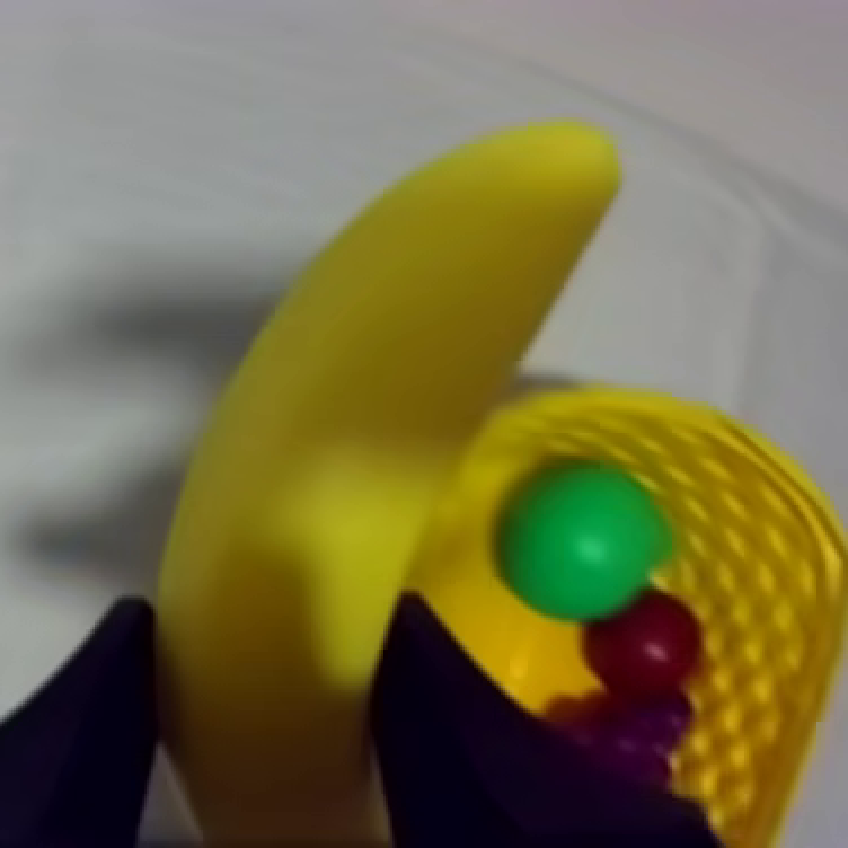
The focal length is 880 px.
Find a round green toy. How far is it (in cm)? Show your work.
Position in the image: (587, 537)
Edges: (522, 598), (636, 483)
Apparent span = √((636 - 522)² + (598 - 483)²) = 162 px
Actual span ≈ 6.0 cm
Distance = focal length · actual span / apparent span = 880 · 6.0 / 162 = 32.6 cm
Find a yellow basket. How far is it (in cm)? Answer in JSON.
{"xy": [761, 569], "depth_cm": 31.2}
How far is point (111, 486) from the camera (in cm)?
33.8
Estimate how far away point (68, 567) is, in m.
0.332
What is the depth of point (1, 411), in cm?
33.5
